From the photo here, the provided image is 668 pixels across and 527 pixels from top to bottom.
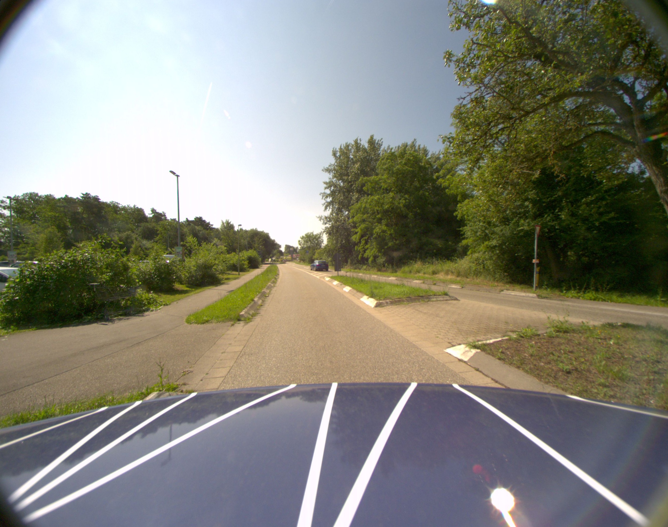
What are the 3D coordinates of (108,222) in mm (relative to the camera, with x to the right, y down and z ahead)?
(-65598, -12632, 67716)

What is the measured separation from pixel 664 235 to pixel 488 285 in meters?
6.42

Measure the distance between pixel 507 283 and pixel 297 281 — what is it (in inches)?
529

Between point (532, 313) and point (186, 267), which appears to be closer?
point (532, 313)

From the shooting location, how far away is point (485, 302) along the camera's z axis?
891 centimetres

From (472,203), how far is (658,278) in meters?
8.07

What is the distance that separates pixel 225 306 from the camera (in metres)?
8.44

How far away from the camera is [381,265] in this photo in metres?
30.6

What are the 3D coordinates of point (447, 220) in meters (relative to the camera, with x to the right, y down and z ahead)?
(15.49, -6.26, 32.50)

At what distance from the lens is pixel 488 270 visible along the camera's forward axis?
48.5ft

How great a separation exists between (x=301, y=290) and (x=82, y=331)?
8036mm

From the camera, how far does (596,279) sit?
1316 centimetres

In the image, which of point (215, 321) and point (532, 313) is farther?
point (532, 313)

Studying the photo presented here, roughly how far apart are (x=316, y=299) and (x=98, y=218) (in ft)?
284

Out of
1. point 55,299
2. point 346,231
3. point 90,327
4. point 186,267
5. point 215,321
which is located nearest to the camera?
point 215,321

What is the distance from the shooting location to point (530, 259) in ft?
43.2

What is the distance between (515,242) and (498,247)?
0.80 meters

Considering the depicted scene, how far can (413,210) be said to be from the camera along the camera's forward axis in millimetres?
26842

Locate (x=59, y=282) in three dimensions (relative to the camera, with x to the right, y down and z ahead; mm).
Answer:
(-8226, 496, 6994)

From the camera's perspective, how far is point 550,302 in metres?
9.07

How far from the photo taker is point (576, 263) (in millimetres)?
12098

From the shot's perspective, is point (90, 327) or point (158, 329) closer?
point (158, 329)

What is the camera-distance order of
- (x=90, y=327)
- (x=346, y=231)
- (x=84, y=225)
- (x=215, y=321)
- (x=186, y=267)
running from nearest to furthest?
(x=215, y=321) < (x=90, y=327) < (x=186, y=267) < (x=346, y=231) < (x=84, y=225)
